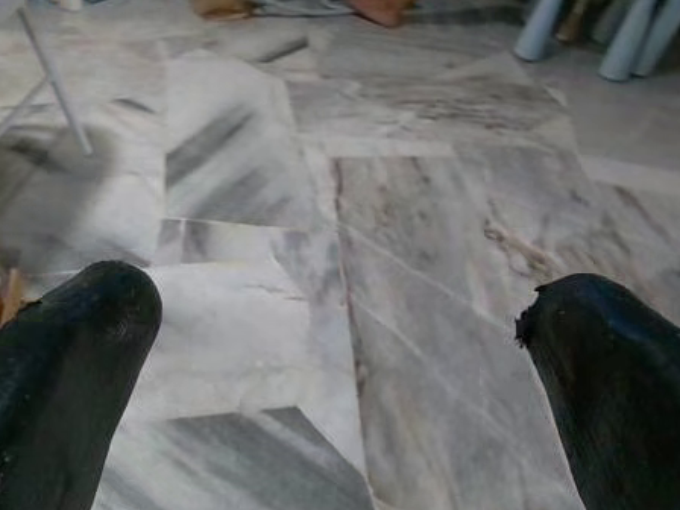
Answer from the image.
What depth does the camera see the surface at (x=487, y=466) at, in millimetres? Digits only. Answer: 945
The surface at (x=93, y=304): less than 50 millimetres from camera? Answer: no
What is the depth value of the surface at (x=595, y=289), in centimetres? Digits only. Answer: 9.0
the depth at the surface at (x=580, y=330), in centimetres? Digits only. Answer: 8.8
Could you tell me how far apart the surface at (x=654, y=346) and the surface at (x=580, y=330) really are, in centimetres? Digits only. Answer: 1.3
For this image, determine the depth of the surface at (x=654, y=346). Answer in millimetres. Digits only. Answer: 76
